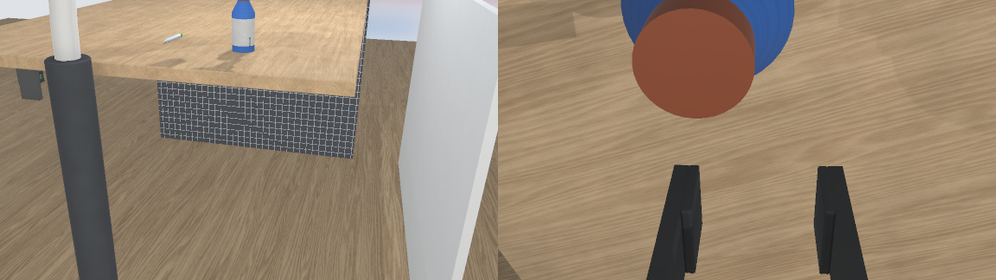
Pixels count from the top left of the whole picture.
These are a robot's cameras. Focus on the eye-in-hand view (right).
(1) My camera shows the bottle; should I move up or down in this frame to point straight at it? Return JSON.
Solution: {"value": "up"}
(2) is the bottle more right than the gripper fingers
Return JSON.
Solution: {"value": false}
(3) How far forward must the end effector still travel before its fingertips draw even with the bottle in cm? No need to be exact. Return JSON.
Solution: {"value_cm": 3}
